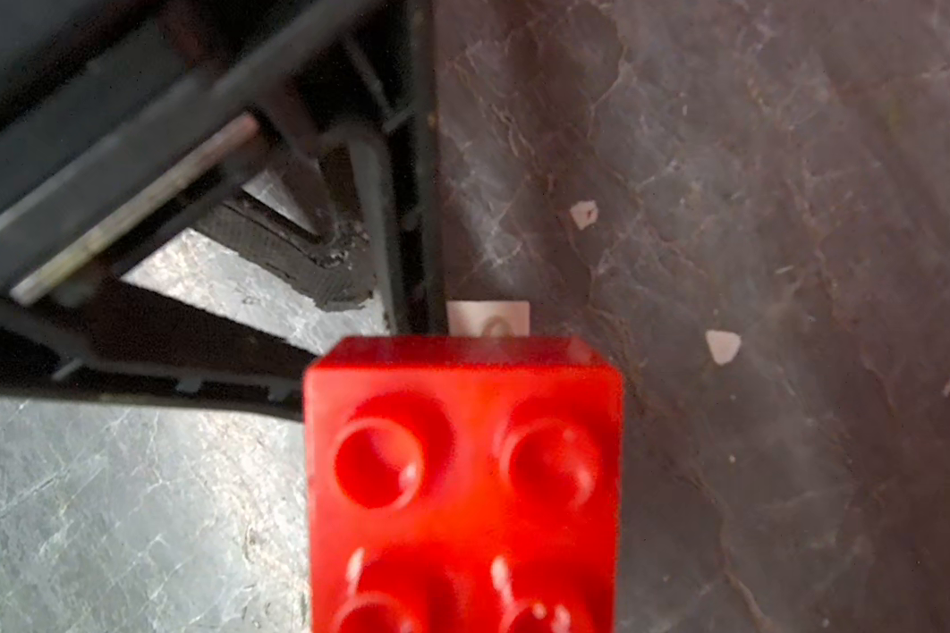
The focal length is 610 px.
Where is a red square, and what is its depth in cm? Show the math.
Location: (460, 431)
Edges: (309, 513), (617, 513)
Size in the image = 617 - 309 = 308 px
Physical size ≈ 3.1 cm
Depth = focal length * physical size / size in the image = 610 * 3.1 / 308 = 6.1 cm
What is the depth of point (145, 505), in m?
0.164
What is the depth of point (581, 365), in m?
0.062
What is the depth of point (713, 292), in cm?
15.9
